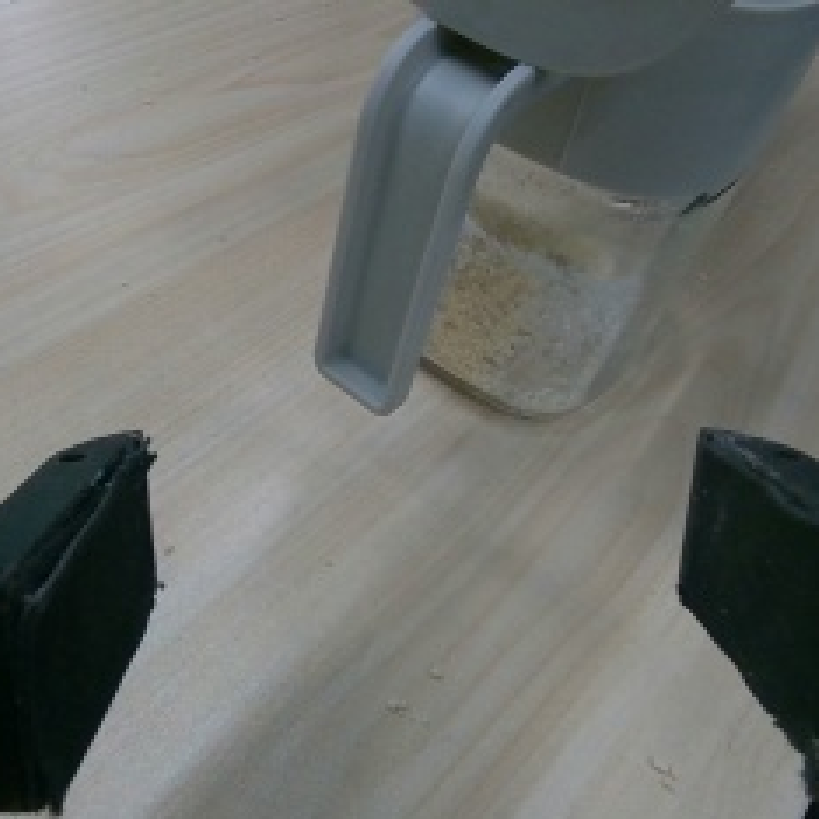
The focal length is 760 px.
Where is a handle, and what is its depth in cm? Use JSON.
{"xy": [449, 89], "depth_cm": 12.3}
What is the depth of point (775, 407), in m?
0.213
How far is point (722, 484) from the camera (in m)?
0.090
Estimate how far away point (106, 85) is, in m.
0.275
